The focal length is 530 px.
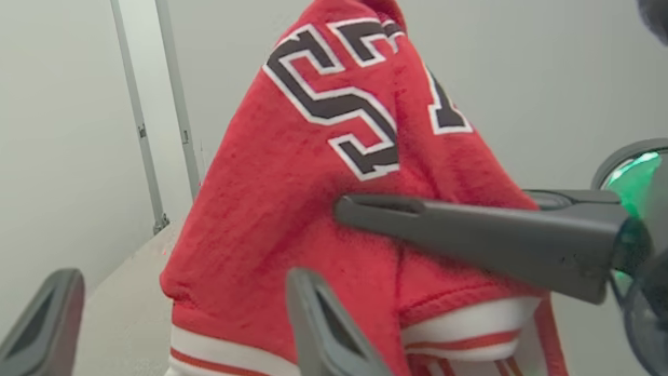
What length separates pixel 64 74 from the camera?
1.08 m

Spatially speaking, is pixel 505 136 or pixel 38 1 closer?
pixel 38 1

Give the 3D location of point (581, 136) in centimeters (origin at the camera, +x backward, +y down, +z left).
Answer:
(-138.4, -11.0, -55.0)

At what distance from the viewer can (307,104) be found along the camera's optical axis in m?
0.19

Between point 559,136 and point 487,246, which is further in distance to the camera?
point 559,136

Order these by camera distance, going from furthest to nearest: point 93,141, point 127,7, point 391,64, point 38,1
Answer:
point 127,7 > point 93,141 > point 38,1 > point 391,64

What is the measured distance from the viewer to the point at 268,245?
0.19m

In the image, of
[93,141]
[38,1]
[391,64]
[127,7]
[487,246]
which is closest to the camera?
[487,246]

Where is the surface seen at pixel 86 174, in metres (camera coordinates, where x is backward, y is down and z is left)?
(-1.136, -0.038, 0.561)

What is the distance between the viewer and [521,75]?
1.34 meters

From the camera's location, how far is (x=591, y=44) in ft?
4.33

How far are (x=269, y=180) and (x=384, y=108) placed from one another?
0.151 feet

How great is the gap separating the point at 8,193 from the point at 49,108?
241mm

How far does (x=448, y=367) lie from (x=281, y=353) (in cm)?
5.7

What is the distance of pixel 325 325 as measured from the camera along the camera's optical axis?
8.8cm

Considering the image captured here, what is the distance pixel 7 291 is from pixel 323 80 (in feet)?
2.84

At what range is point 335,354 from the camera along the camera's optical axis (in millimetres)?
81

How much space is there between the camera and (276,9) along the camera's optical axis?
4.395 feet

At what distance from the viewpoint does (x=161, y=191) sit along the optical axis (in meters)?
1.51

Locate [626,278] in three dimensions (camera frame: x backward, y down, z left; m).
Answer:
(-0.168, 0.026, -0.080)

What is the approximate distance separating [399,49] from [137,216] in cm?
130.0

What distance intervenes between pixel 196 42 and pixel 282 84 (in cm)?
128.0
